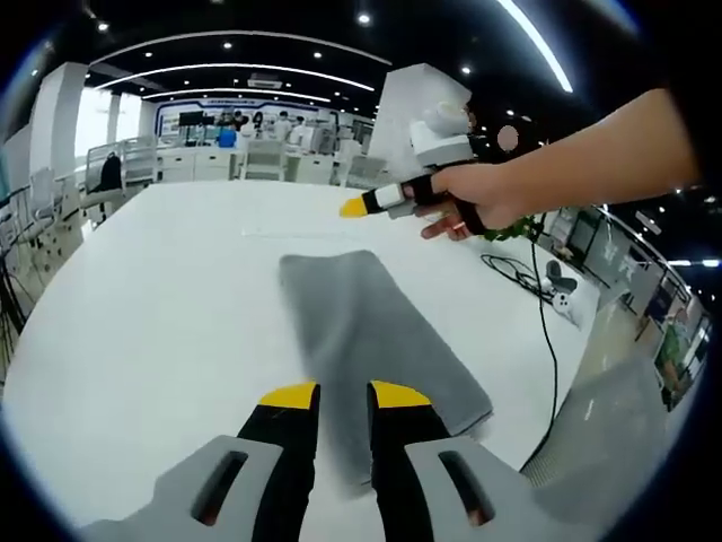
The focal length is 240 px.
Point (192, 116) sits 3604 millimeters from the camera.
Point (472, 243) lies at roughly 842 millimeters from the camera.
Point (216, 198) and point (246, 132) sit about 2775 millimeters from each other.
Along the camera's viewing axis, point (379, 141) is 3554 millimeters out.
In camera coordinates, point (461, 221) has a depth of 264 millimeters.
